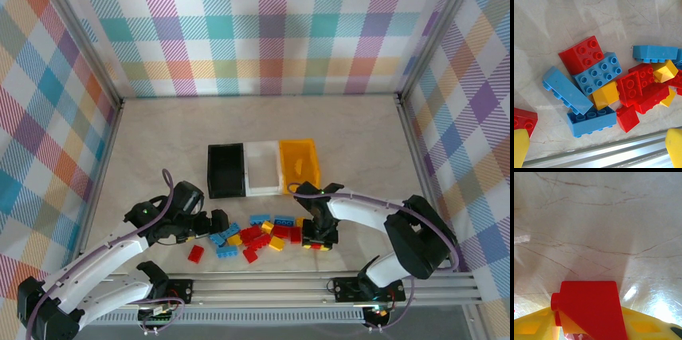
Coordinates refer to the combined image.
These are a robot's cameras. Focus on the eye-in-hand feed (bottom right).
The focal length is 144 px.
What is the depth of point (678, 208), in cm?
5.2
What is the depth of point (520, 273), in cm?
7.5
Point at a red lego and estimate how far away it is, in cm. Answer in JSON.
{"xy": [591, 302], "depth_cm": 6.8}
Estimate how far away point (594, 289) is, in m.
0.073
